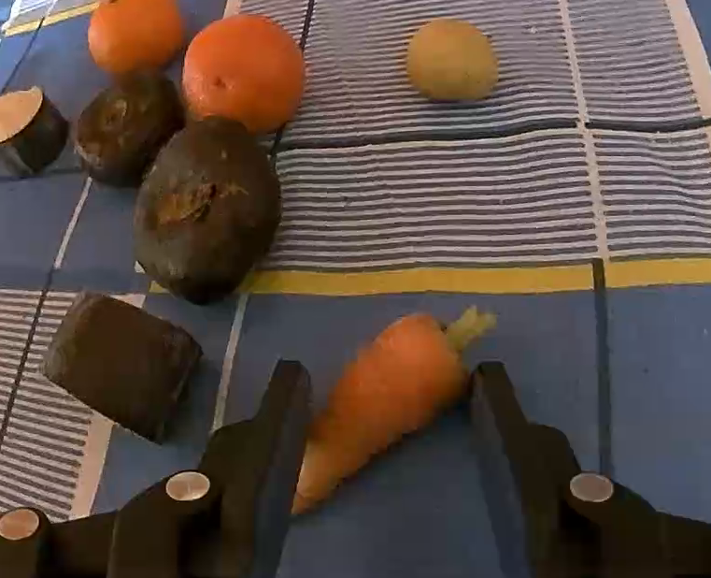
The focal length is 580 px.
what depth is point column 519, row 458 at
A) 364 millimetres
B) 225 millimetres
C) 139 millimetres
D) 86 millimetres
D) 86 millimetres
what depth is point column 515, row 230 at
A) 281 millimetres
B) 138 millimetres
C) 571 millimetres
B) 138 millimetres
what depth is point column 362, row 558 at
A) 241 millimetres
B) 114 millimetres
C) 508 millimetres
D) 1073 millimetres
B) 114 millimetres
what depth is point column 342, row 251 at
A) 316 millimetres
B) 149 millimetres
B) 149 millimetres
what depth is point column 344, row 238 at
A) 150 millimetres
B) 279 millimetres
A) 150 millimetres
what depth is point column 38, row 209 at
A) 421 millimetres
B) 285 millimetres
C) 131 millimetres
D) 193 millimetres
D) 193 millimetres
